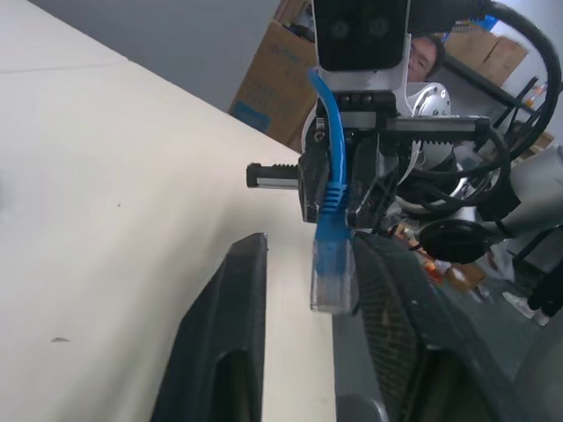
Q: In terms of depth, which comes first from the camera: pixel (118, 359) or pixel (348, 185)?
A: Pixel (348, 185).
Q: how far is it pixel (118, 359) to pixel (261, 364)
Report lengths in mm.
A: Roughly 142 mm.
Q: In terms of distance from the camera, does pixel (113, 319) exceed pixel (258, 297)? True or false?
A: True.
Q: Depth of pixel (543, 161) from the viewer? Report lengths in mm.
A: Roughly 295 mm.
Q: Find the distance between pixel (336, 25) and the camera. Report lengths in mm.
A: Roughly 153 mm.
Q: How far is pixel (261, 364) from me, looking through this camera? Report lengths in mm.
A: Roughly 64 mm.
